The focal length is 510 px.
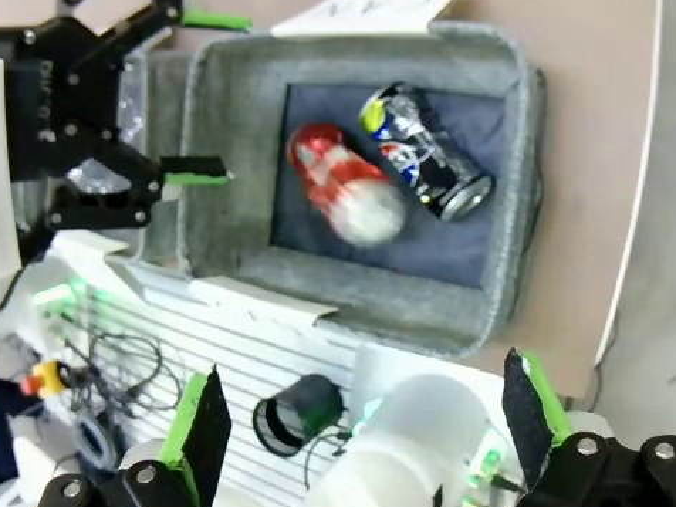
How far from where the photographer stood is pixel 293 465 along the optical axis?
2.401ft

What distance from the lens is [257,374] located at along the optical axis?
29.14 inches

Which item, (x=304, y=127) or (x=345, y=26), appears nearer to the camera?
(x=345, y=26)

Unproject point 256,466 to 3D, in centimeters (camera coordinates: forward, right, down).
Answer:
(77.0, -13.0, 33.8)

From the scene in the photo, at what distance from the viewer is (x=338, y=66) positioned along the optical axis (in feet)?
1.458

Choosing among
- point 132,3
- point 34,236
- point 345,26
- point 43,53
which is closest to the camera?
point 43,53

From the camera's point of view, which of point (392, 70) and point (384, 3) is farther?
point (392, 70)

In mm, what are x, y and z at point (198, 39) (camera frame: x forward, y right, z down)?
(540, -159, -243)

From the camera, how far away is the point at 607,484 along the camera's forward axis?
8.8 centimetres

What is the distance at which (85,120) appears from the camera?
0.230 metres

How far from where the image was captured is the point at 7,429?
1.960m

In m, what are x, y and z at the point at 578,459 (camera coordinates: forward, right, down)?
(0.089, 0.047, 0.041)

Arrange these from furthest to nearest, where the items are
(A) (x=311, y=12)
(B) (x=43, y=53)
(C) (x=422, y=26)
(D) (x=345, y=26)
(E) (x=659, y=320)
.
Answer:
1. (E) (x=659, y=320)
2. (A) (x=311, y=12)
3. (D) (x=345, y=26)
4. (C) (x=422, y=26)
5. (B) (x=43, y=53)

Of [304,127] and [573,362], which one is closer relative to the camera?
[573,362]

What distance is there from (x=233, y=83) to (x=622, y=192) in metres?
0.355

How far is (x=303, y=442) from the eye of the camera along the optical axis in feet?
2.074

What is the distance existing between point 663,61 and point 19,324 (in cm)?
148.4

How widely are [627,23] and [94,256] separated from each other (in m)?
0.567

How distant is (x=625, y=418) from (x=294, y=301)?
1.099m

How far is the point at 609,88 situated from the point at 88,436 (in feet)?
3.542

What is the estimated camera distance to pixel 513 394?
130 millimetres

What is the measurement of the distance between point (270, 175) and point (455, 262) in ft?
0.649

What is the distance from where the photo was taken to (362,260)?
47.6 centimetres
